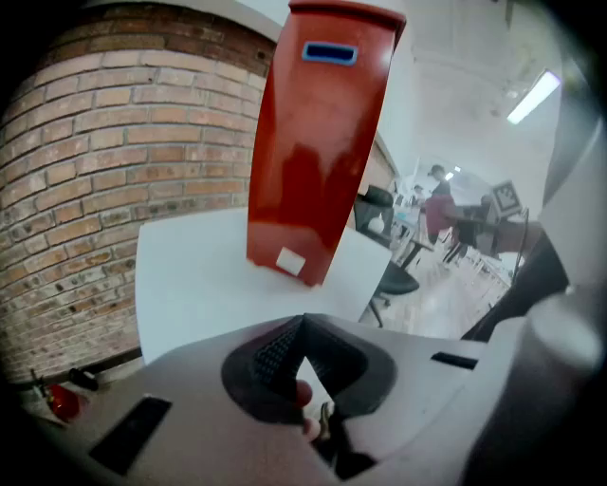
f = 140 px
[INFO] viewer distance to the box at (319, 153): 0.186 m
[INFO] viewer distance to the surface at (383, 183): 2.152 m
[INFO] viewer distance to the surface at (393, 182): 2.609 m
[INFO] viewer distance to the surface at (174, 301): 0.196 m
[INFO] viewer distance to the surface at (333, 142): 0.175 m
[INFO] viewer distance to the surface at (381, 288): 0.972 m
